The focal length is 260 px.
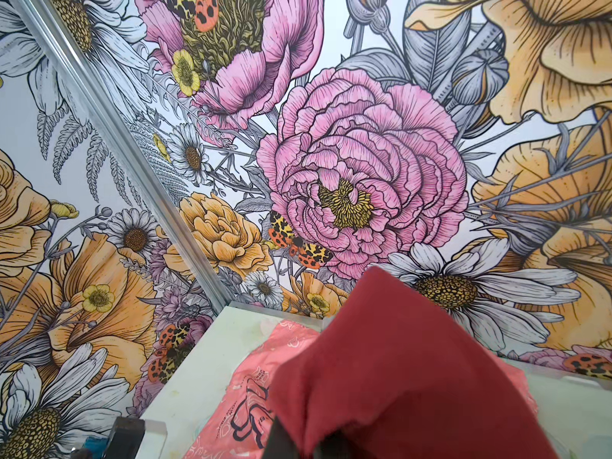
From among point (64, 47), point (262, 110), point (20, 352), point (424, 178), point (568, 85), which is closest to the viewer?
point (568, 85)

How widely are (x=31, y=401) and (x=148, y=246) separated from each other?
33.9 cm

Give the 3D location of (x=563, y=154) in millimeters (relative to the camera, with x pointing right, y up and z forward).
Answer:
(282, 77, 287)

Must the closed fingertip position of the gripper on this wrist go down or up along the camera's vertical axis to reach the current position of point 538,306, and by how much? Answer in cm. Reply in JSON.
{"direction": "down", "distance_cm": 5.5}

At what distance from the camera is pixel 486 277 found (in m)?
0.402

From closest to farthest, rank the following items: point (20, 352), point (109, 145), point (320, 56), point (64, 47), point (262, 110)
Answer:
point (320, 56) → point (262, 110) → point (20, 352) → point (64, 47) → point (109, 145)

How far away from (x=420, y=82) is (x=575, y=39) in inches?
5.04

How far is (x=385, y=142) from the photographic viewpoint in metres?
0.365

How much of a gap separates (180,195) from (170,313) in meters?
0.304

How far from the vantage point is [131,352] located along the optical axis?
612mm

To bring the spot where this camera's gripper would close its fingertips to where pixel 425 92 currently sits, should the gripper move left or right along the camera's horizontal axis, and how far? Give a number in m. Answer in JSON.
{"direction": "right", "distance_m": 0.143}

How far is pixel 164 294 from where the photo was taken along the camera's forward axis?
68.3 centimetres

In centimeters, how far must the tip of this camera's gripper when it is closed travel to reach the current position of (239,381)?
48.1

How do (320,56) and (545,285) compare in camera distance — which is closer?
(320,56)

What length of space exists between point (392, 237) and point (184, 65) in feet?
1.450

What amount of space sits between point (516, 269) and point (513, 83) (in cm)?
24.1

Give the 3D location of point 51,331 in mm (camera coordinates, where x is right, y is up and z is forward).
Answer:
(-498, -186, 490)

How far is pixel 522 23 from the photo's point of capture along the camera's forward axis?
252mm

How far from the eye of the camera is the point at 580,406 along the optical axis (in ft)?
1.230

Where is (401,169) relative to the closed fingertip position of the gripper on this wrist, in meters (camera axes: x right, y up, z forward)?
(0.139, 0.134, 0.282)

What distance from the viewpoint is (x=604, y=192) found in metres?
0.287

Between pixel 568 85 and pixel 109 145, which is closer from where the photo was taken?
pixel 568 85

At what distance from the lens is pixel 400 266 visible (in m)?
0.467

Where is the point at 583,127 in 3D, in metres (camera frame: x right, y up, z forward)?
(0.283, 0.097, 0.269)

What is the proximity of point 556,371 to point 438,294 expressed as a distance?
224 millimetres

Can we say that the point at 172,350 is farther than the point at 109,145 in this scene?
Yes

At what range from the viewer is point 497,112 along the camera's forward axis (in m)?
0.294
